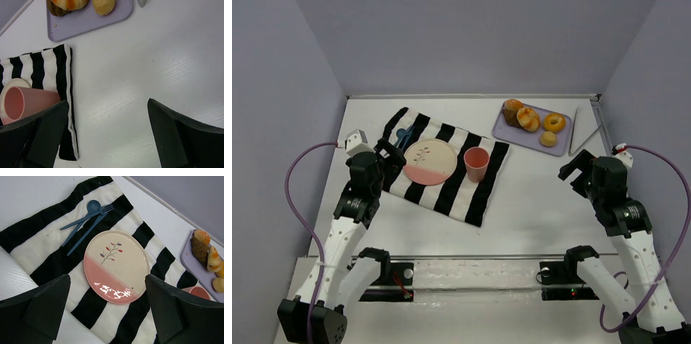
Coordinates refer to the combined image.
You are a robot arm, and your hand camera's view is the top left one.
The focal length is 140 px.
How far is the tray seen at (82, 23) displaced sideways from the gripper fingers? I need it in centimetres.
Left: 8.7 cm
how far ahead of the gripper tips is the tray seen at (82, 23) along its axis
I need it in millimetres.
342 mm
